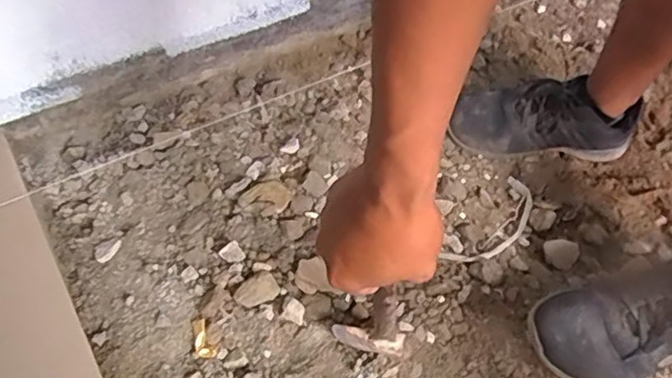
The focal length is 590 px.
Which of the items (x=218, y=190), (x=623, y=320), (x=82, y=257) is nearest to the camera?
(x=623, y=320)

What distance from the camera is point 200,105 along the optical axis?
81.8 cm

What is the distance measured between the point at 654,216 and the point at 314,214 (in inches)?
17.54

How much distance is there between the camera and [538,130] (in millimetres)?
770

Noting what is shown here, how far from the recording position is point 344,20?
0.918m

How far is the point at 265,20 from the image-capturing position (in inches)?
32.93

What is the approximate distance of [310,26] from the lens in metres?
0.886

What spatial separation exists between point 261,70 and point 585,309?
0.557m

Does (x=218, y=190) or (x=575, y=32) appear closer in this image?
(x=218, y=190)

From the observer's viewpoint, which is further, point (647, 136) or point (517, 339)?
point (647, 136)

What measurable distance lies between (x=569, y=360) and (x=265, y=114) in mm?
491

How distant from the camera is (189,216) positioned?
71.6cm

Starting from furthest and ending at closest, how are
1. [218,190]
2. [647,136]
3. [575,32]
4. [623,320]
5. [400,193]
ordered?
1. [575,32]
2. [647,136]
3. [218,190]
4. [623,320]
5. [400,193]

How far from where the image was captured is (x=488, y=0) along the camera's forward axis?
305 millimetres

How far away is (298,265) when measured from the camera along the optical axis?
0.683 meters

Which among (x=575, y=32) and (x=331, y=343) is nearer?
(x=331, y=343)

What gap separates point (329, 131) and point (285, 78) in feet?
0.405

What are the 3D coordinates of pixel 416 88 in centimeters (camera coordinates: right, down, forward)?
(4.4, -5.5, 32.0)

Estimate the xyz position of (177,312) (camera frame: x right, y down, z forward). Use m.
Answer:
(-0.172, 0.134, 0.635)

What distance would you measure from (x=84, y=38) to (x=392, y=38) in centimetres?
51.0

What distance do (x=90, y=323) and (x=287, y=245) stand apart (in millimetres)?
230

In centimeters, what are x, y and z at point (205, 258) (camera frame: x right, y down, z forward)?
(-15.4, 8.2, 68.9)

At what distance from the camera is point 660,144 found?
2.776 feet
